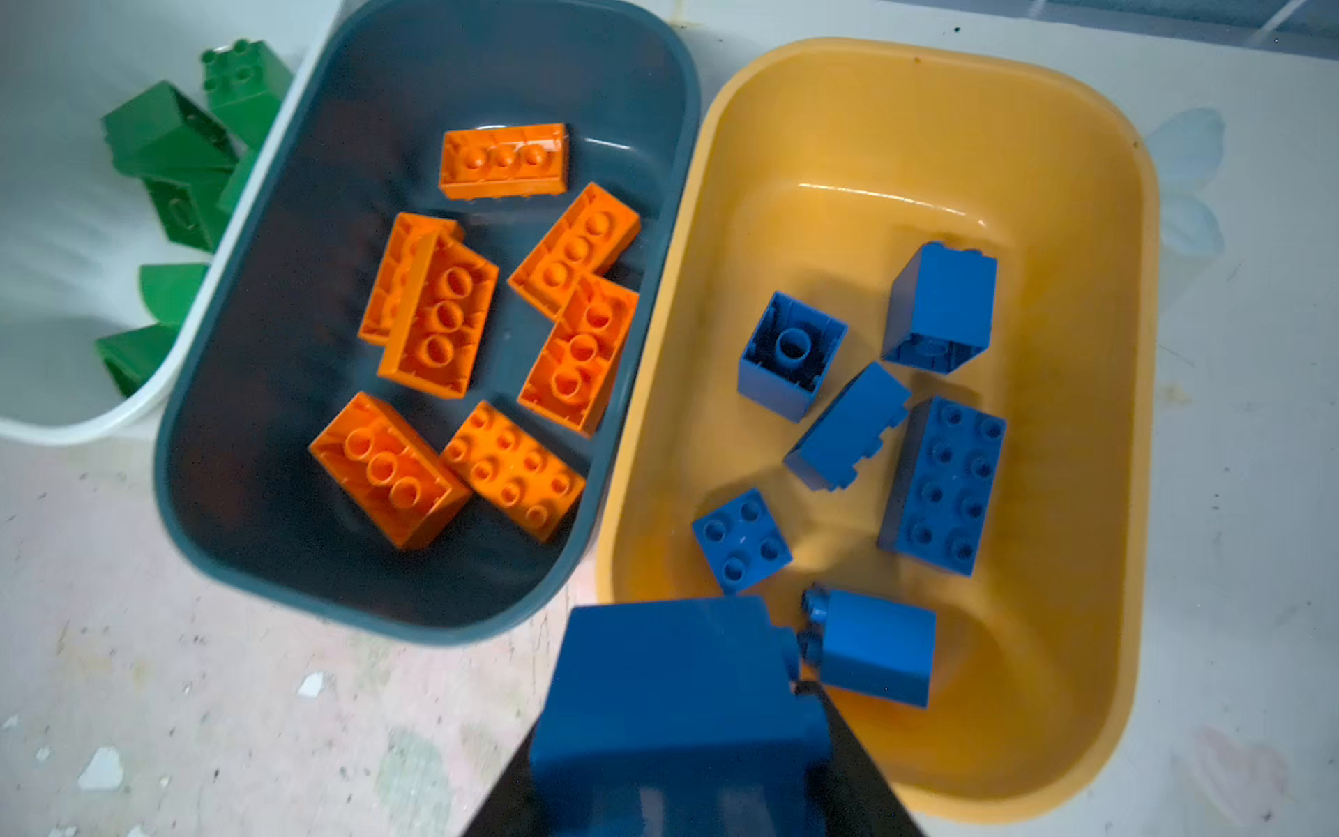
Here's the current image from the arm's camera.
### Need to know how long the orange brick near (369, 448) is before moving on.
Roughly 2.7 inches at its longest.

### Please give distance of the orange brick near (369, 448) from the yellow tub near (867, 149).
My estimate is 10.3 inches.

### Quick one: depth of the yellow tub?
Roughly 8.7 inches from the viewpoint.

